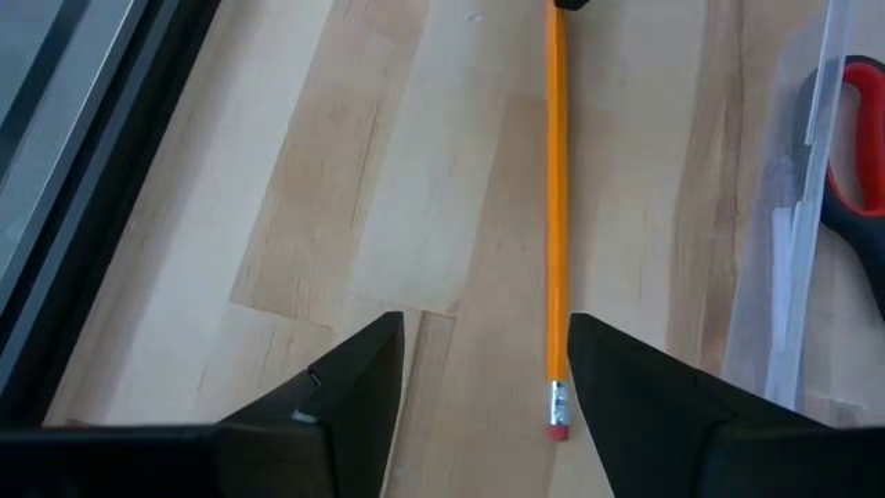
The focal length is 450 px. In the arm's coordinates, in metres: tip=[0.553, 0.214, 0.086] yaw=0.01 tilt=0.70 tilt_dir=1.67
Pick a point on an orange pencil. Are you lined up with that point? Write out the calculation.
Orange pencil: pixel (557, 105)
Spot straight below the gripper: (487, 358)
Error right in the picture ≈ 0.032 m
Error up in the picture ≈ 0.099 m
Picture right, in the arm's axes = (cos(yaw), sin(yaw)) = (cos(0.01), sin(0.01)) = (1.000, 0.010)
Picture up, in the arm's axes = (-sin(yaw), cos(yaw)) = (-0.010, 1.000)
Move = error right × picture right + error up × picture up = 0.032 × (1.000, 0.010) + 0.099 × (-0.010, 1.000) = (0.031, 0.099) m
Goal = tip + move = (0.553, 0.214) + (0.031, 0.099) = (0.584, 0.313) m
Length of the move = √(0.031² + 0.099²) = 0.104 m
Lined up (within 0.02 m)? 0.104 ≥ 0.02, so no
